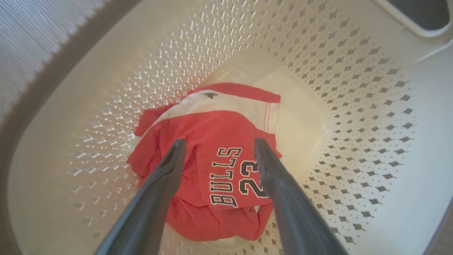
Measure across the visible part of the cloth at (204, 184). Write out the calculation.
True size: about 17.7 cm
Edge pixels: (203, 87), (205, 240)
Size in the image = sqrt((205 - 203)^2 + (240 - 87)^2) = 153 px
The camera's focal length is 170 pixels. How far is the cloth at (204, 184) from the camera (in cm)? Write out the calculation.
Distance = focal length * true size / size in the image = 170 * 17.7 / 153 = 19.7 cm
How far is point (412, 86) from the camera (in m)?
0.143
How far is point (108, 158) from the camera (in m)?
0.164
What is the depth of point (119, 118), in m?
0.159
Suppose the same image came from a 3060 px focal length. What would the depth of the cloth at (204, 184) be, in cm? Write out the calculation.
Distance = focal length * true size / size in the image = 3060 * 17.7 / 153 = 354.0 cm
